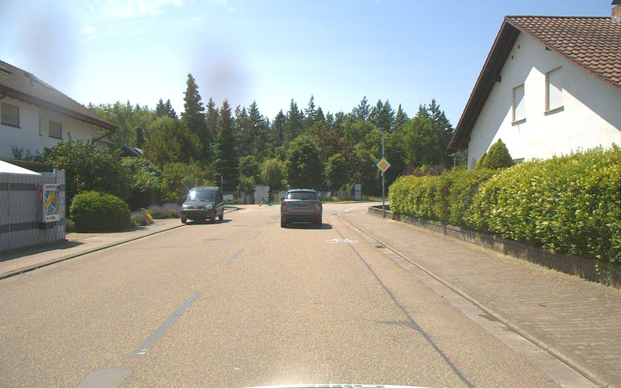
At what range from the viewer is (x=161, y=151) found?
44635 millimetres

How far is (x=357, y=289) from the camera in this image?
8325 mm

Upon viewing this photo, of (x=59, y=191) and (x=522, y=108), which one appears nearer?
(x=59, y=191)

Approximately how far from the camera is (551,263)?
9945mm

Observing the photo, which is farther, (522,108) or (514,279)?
(522,108)

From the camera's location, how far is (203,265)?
1087cm

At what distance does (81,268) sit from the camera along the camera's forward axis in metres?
11.0

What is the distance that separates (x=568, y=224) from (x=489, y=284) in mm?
1674

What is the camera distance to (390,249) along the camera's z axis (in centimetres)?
1443

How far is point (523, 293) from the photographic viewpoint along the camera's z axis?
7751 millimetres

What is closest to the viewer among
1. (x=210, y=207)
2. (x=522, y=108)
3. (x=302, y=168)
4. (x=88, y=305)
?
(x=88, y=305)

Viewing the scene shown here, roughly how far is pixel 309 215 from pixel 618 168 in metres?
14.6

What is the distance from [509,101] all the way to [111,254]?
16430mm

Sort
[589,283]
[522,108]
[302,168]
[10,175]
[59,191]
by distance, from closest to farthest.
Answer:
[589,283], [10,175], [59,191], [522,108], [302,168]

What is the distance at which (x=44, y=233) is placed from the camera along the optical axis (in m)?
15.0

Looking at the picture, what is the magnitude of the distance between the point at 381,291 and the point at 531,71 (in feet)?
47.7

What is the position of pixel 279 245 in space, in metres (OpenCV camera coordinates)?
(-1.03, 1.48, 14.99)

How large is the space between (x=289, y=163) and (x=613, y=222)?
226ft

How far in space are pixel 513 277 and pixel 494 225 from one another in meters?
3.26

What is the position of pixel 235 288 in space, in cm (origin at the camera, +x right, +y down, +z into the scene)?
(-127, 148, 827)

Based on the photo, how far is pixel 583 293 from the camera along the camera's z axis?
24.8 ft

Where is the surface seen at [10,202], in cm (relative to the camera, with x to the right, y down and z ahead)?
(-775, 28, 1326)

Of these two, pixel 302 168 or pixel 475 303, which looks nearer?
pixel 475 303
